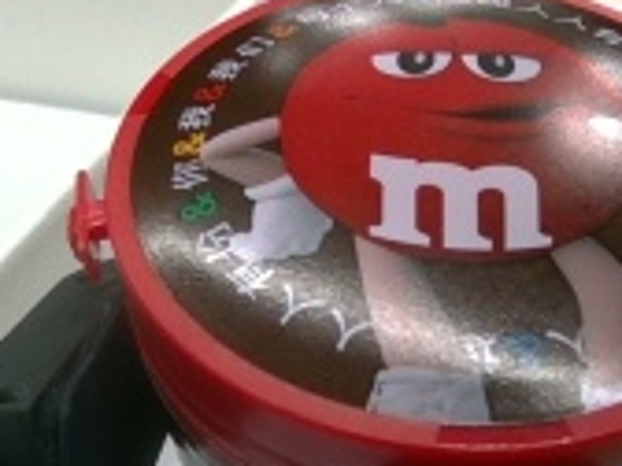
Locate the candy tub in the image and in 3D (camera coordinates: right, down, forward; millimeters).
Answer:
(453, 338), at (12, 9, 64)

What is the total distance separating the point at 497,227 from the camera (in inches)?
2.81

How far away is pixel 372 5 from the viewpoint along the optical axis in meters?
0.097

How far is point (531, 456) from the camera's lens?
0.058 m

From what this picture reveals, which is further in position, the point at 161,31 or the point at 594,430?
the point at 161,31

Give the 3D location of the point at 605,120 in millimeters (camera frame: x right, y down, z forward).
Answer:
(30, -12, 81)

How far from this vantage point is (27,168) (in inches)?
13.19

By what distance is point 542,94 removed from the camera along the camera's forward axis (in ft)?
0.273

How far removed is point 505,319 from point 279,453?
2.1 cm

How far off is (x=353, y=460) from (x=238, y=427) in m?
0.010

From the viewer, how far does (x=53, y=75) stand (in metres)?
0.359

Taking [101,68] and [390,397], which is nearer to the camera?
[390,397]

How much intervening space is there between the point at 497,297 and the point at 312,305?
16mm

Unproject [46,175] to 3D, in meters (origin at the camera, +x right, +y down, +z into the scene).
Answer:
(-0.103, -0.022, 0.329)

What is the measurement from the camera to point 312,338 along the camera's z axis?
6.5 centimetres

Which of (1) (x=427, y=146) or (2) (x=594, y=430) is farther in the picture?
(1) (x=427, y=146)

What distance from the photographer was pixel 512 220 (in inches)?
2.83

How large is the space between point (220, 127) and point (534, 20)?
1.55 inches
